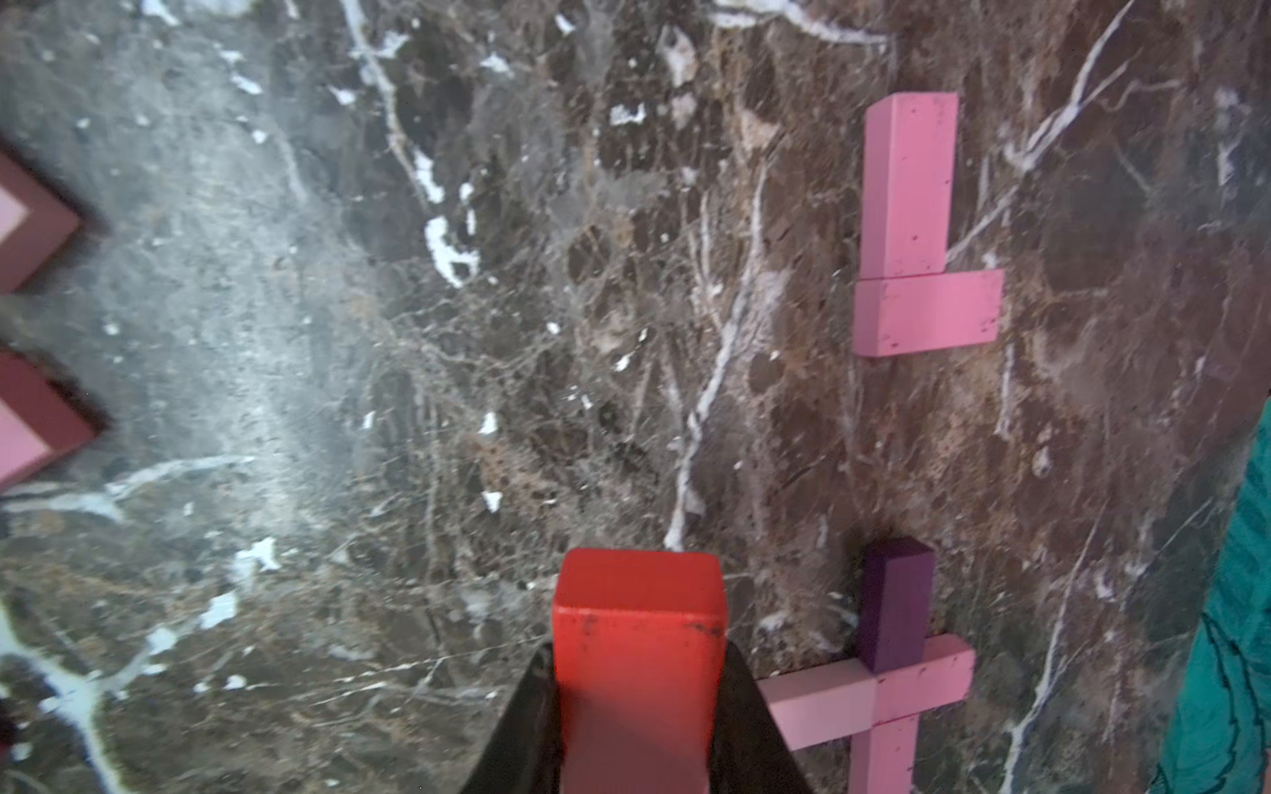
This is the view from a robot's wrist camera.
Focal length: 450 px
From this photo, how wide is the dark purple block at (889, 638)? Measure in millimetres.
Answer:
33
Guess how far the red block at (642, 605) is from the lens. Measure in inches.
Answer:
2.9
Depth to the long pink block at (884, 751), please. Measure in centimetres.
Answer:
23.8
